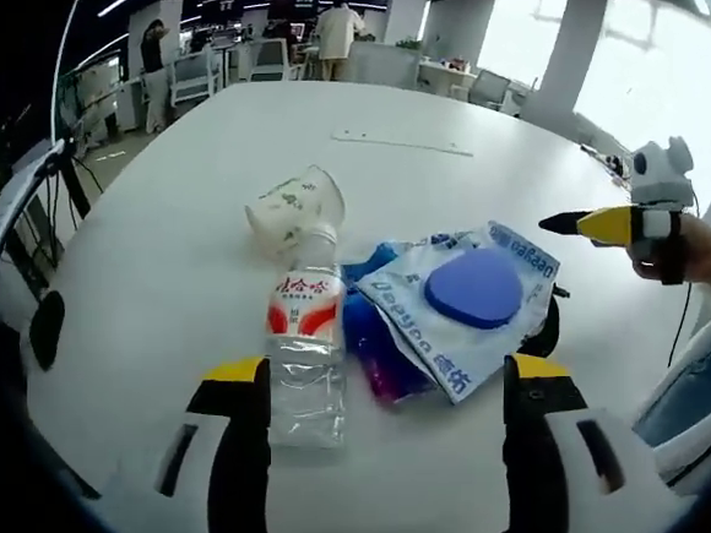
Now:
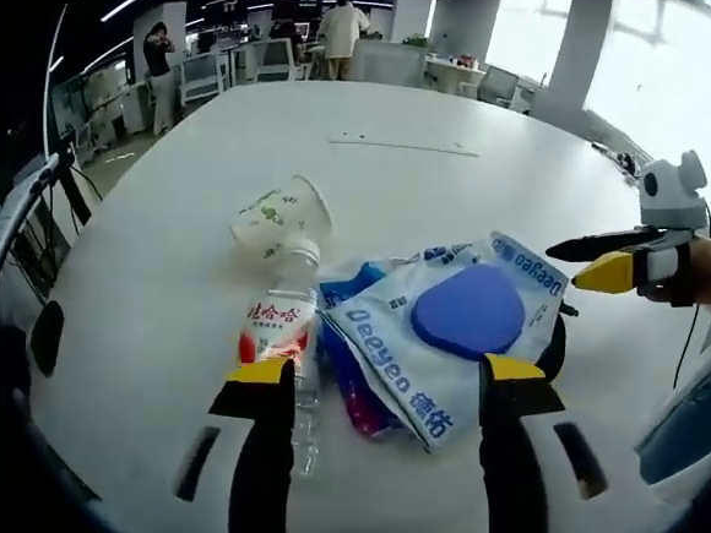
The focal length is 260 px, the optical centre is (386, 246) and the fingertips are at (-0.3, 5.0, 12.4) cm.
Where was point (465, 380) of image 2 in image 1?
[478, 346]
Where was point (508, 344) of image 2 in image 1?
[509, 316]
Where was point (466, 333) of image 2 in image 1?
[474, 305]
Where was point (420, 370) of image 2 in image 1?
[437, 335]
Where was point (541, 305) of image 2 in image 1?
[536, 285]
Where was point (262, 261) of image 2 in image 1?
[282, 243]
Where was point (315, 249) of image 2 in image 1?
[333, 232]
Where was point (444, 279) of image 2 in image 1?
[449, 261]
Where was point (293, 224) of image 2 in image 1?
[311, 210]
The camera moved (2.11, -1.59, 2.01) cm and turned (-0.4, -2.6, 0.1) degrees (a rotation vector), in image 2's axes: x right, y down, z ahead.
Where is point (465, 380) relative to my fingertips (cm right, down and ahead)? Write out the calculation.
Same point in image 1: (478, 346)
Lens distortion: too large to triangulate
Estimated depth ≈ 13.8 cm
Right of the camera ≈ 4.8 cm
Down from the camera ≈ 8.2 cm
From the fingertips = (right, down, depth) − fingertips = (4.8, 8.2, 13.8) − (-0.3, 5.0, 12.4) = (5.1, 3.2, 1.4) cm
Between the fingers? no
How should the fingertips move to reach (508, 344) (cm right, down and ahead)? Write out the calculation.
Same point in image 1: (509, 316)
Lens distortion: too large to triangulate
Estimated depth ≈ 16.1 cm
Right of the camera ≈ 8.7 cm
Down from the camera ≈ 7.0 cm
From the fingertips = (right, down, depth) − fingertips = (8.7, 7.0, 16.1) − (-0.3, 5.0, 12.4) = (9.0, 2.0, 3.7) cm
Between the fingers? no
